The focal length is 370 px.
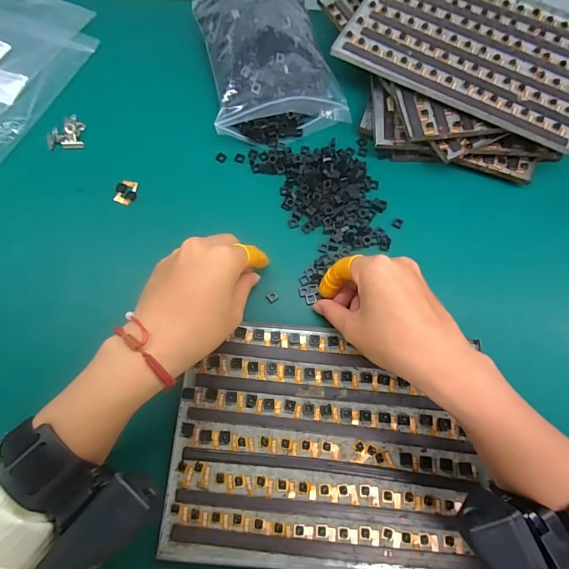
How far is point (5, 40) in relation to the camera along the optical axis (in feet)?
1.382

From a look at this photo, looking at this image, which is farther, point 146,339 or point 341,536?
point 341,536

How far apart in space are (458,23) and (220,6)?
25.4cm

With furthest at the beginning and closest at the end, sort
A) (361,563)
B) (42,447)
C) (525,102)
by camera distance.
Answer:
(525,102) > (361,563) > (42,447)

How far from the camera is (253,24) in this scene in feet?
1.290

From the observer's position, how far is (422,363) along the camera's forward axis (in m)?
0.240

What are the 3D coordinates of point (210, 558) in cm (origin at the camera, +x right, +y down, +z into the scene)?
(-5.4, 20.0, 26.5)

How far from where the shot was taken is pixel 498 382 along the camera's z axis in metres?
0.234

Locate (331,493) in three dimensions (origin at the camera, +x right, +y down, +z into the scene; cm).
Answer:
(3.6, 16.1, 28.3)

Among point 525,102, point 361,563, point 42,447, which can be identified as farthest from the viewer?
point 525,102

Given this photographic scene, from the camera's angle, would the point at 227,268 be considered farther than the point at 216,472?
No

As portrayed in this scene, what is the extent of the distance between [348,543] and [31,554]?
206 mm

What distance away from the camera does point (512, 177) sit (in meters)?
0.383

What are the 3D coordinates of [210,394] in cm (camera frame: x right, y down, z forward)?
(-6.2, 9.1, 30.5)

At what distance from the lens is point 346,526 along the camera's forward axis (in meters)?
0.275

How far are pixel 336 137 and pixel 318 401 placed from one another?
26.6 cm

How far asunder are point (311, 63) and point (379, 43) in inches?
2.77

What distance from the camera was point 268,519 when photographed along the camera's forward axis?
10.78 inches

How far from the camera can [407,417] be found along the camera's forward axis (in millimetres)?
304

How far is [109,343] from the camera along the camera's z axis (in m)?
0.237

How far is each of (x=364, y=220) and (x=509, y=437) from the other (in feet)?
0.714

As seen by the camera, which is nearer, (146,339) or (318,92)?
(146,339)

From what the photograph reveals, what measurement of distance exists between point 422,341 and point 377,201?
17.4 centimetres
